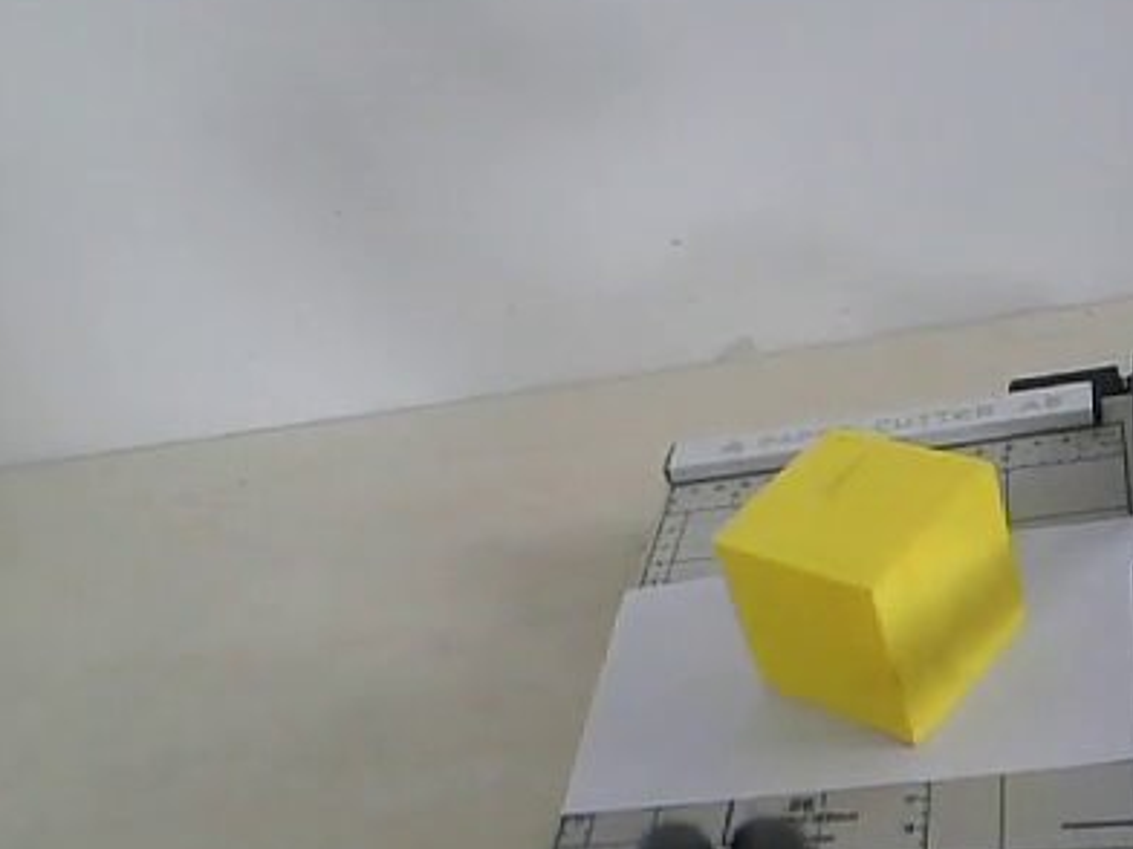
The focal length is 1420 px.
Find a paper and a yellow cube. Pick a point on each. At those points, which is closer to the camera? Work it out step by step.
Paper: at (686, 732), depth ≈ 44.4 cm
Yellow cube: at (871, 573), depth ≈ 37.8 cm
Comparison: 37.8 < 44.4
Closer to the camera: yellow cube
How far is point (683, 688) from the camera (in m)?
0.460
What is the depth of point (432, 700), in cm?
56.2
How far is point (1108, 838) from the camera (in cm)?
36.5
